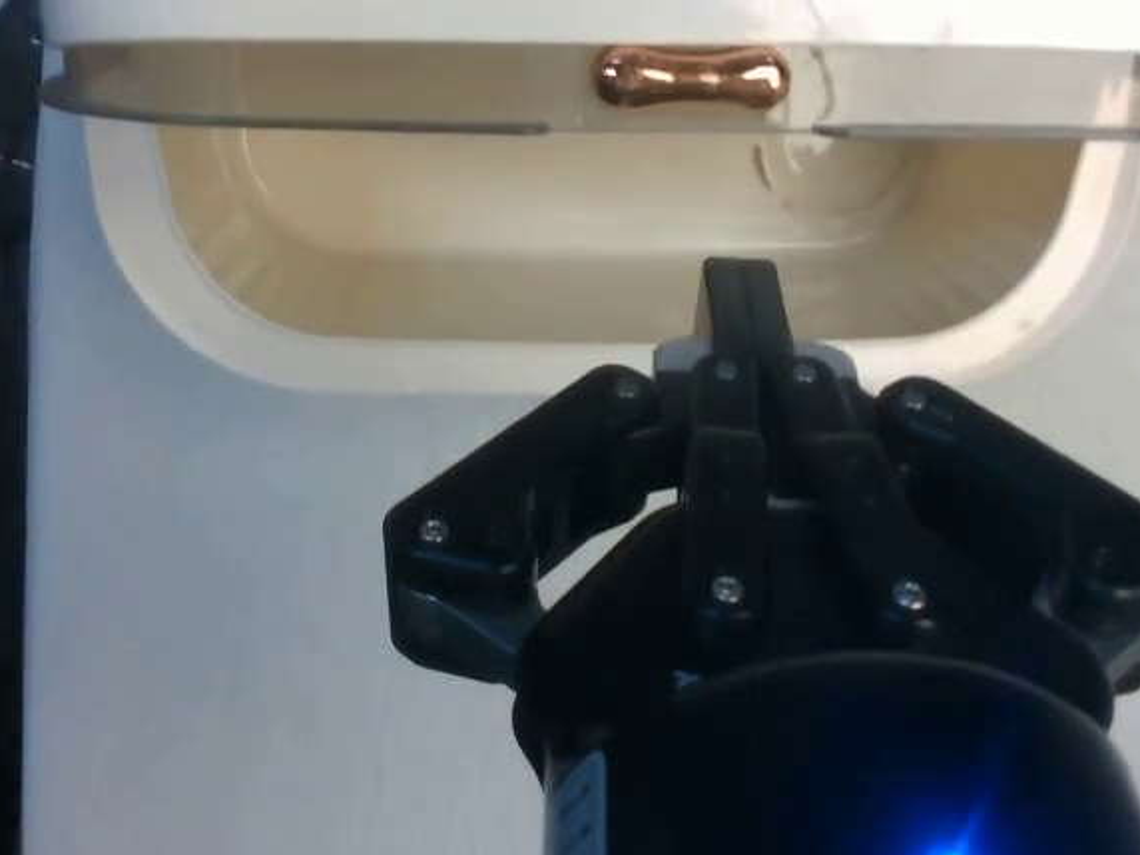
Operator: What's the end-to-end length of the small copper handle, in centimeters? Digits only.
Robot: 4.4
